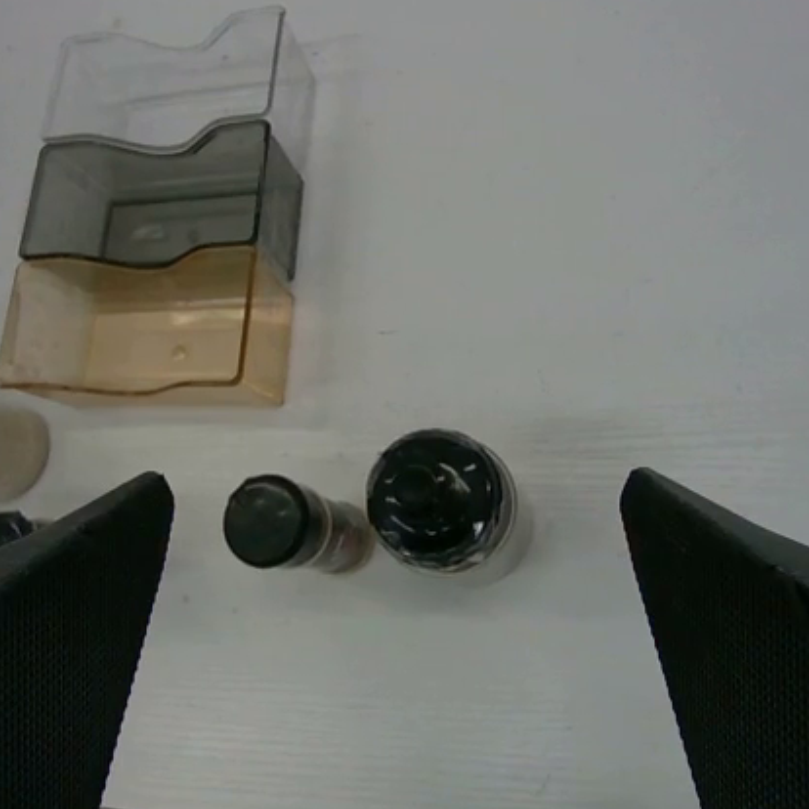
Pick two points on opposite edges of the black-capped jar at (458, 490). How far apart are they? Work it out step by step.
Physical span ≈ 5.6 cm
Edges: (419, 569), (482, 443)
Span in pixels = sqrt((482 - 419)^2 + (569 - 443)^2) = 141 px
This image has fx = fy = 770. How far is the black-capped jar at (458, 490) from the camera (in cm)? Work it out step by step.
Depth = focal length * physical span / span in pixels = 770 * 5.6 / 141 = 30.6 cm
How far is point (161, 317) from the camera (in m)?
0.504
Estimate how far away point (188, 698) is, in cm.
42.9
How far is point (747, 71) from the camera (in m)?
0.446
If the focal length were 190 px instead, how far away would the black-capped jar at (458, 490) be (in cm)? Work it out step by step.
Depth = focal length * physical span / span in pixels = 190 * 5.6 / 141 = 7.5 cm
